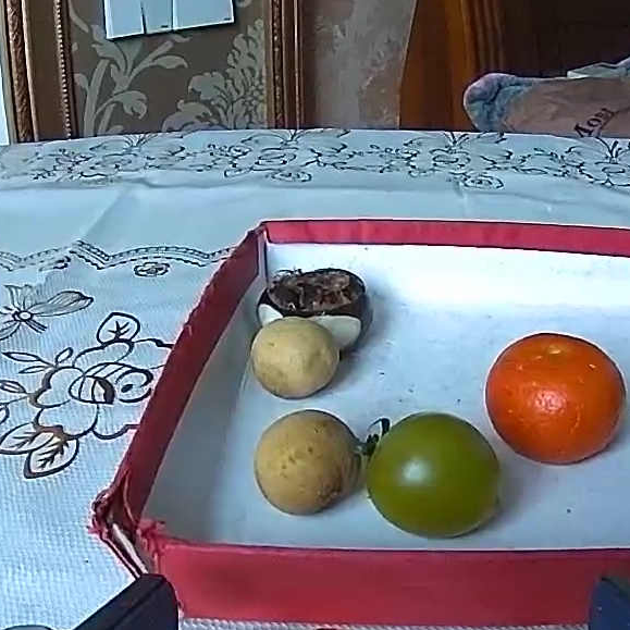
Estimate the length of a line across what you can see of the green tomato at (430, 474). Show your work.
Actual span ≈ 3.5 cm
Edge pixels: (366, 474), (498, 474)
Span in pixels = 498 - 366 = 132 px
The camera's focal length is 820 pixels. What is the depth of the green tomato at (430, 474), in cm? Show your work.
Distance from the camera = focal length * actual span / span in pixels = 820 * 3.5 / 132 = 21.7 cm
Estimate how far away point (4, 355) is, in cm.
30.8
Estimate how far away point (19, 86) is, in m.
0.80
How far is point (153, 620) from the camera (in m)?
0.12
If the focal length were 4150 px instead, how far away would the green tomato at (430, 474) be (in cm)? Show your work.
Distance from the camera = focal length * actual span / span in pixels = 4150 * 3.5 / 132 = 110.0 cm
